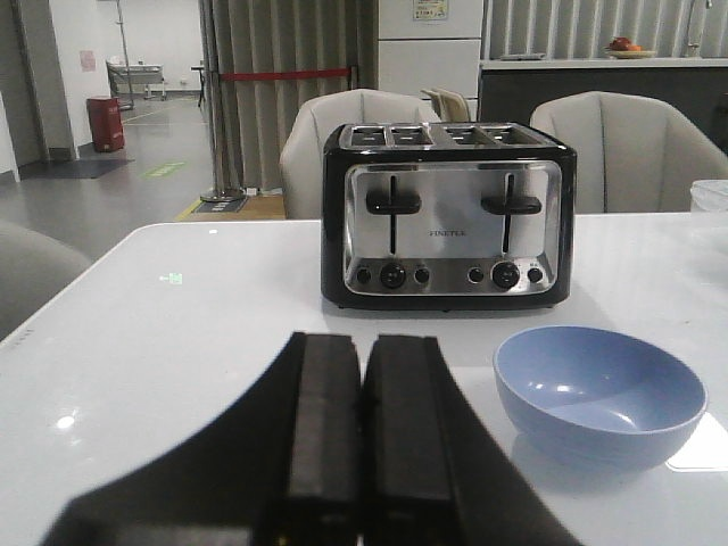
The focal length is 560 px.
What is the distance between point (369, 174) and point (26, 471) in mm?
363

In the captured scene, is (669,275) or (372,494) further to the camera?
(669,275)

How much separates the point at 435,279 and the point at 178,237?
18.21 inches

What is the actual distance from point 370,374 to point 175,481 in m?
0.044

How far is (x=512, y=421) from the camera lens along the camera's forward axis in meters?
0.387

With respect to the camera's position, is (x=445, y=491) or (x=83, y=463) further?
(x=83, y=463)

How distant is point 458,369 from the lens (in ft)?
1.629

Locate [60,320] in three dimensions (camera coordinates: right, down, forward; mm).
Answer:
(-323, 77, 597)

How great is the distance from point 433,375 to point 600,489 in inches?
12.80

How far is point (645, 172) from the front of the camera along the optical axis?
54.52 inches

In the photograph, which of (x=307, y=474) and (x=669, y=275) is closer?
(x=307, y=474)

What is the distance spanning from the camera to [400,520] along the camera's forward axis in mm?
70

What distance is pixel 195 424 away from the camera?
0.426 meters

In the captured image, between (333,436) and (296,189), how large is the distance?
51.65 inches

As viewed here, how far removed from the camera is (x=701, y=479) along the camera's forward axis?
1.207 ft

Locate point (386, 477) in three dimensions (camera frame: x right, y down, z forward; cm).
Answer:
(0.3, 3.0, 7.4)

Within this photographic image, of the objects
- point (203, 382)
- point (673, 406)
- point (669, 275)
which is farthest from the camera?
point (669, 275)

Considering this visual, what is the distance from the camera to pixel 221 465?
70 mm

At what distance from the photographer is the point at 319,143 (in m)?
1.494

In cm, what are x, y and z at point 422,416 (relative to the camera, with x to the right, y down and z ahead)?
(0.9, 2.6, 8.7)

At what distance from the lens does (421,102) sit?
157.7 centimetres

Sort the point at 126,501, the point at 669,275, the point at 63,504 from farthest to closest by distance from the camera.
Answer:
the point at 669,275 → the point at 63,504 → the point at 126,501

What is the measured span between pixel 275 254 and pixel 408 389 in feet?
2.298
